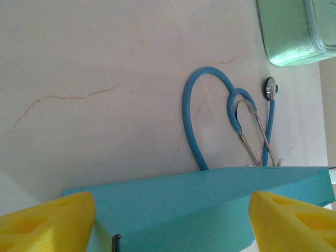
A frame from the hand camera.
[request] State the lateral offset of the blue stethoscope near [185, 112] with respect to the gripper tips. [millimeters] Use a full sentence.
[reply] For the fingers to line up with the blue stethoscope near [185, 112], the hand should shift 19 millimetres right.
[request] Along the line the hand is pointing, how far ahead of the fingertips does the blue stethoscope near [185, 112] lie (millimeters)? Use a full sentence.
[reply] Ignoring sideways offset, the blue stethoscope near [185, 112] is ahead of the fingertips along the gripper's axis by 176 millimetres.
